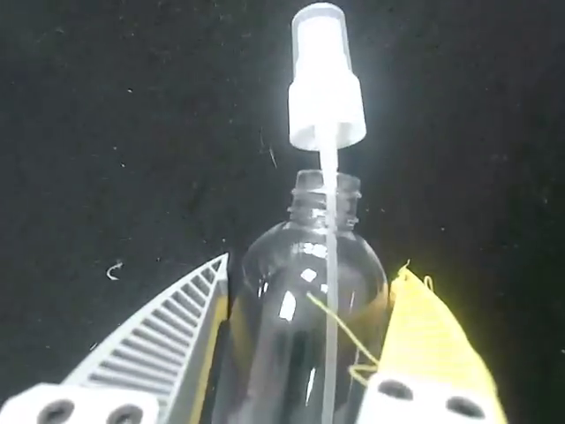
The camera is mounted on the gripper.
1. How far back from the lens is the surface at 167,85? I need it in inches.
5.8
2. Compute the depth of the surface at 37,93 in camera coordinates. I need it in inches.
6.2
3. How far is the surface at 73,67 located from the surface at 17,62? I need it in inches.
1.0
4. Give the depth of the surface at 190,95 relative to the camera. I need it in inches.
5.8
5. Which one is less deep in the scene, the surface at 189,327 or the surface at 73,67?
surface at 189,327
